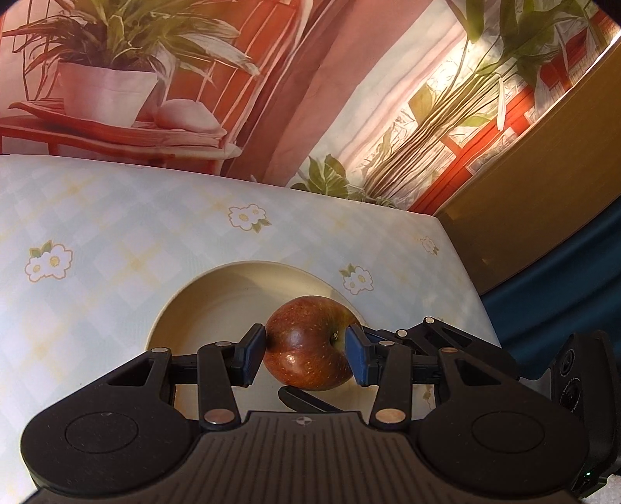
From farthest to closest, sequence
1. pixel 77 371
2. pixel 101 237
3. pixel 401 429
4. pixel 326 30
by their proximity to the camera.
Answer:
1. pixel 326 30
2. pixel 101 237
3. pixel 77 371
4. pixel 401 429

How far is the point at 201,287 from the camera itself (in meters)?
0.194

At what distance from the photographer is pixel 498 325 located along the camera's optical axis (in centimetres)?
65.8

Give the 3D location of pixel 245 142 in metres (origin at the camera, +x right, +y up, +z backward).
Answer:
(-0.083, 0.161, -0.367)

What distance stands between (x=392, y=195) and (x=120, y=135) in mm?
479

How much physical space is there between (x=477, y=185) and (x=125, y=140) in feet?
2.159

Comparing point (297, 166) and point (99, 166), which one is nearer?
point (99, 166)

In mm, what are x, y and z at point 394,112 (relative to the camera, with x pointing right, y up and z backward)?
(131, 221, -377)

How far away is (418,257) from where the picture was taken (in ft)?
1.274

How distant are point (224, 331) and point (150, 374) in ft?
0.427

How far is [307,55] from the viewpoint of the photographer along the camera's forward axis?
0.271m

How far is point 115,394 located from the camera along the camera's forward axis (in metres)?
0.061

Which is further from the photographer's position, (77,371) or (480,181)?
(480,181)

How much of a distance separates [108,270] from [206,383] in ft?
0.532

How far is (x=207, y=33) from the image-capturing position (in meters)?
0.215

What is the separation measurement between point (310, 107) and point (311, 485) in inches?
15.31

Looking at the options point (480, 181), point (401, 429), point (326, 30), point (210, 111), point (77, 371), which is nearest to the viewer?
point (401, 429)

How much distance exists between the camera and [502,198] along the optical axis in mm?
537

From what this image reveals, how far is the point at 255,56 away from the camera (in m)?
0.257

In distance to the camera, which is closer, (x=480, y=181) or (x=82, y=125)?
(x=82, y=125)

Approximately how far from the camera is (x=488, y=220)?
58.7 cm

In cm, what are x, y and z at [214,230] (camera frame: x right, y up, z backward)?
(-8.2, 2.8, -24.9)

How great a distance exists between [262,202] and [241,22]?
0.201m
